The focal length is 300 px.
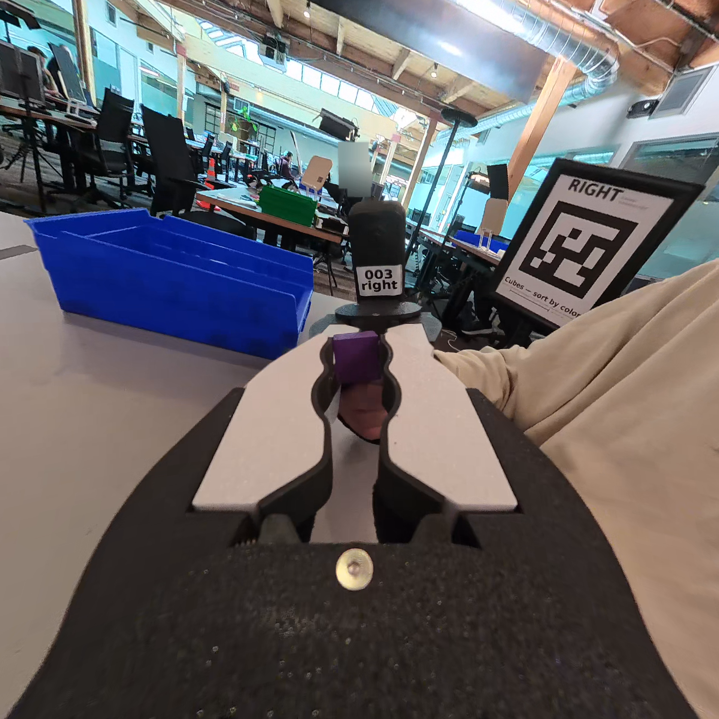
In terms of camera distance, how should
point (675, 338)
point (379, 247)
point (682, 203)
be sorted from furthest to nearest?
point (682, 203), point (675, 338), point (379, 247)

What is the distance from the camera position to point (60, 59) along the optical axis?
3148mm

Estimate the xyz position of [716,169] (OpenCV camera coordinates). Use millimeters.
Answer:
(3370, -1792, 2850)

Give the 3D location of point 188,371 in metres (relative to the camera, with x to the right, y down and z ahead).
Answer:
(-0.194, 0.013, 0.341)

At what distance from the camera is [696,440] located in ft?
0.891

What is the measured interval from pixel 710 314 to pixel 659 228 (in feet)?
1.071

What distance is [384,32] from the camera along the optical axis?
3.160 meters

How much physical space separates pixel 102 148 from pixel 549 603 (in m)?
3.937

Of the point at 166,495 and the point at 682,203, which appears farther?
the point at 682,203

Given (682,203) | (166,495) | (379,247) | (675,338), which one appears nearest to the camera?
(166,495)

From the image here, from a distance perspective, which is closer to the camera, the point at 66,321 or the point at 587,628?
the point at 587,628

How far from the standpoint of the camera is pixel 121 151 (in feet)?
9.635

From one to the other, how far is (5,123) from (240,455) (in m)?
7.359

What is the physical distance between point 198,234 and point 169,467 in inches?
21.52

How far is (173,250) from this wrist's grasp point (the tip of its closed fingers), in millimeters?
515

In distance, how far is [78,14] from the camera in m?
4.571

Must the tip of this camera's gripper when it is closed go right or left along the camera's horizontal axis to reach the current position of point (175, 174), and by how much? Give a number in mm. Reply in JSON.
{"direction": "left", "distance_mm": 1165}

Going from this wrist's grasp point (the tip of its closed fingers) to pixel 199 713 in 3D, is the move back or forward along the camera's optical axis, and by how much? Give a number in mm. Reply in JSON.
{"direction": "back", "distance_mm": 107}

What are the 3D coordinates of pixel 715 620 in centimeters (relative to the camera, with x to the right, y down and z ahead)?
(26.3, 19.3, 22.3)

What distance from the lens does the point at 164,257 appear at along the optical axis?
516mm

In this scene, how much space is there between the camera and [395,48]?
16.156 ft

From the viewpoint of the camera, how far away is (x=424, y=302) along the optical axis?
3.686m

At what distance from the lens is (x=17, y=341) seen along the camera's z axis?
0.305 m

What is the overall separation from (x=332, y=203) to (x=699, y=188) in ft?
9.336

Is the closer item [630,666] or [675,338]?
[630,666]

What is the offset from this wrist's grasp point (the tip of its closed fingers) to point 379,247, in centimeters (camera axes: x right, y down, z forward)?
(1.8, -8.2, 10.3)

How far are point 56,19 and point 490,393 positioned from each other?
8.392m
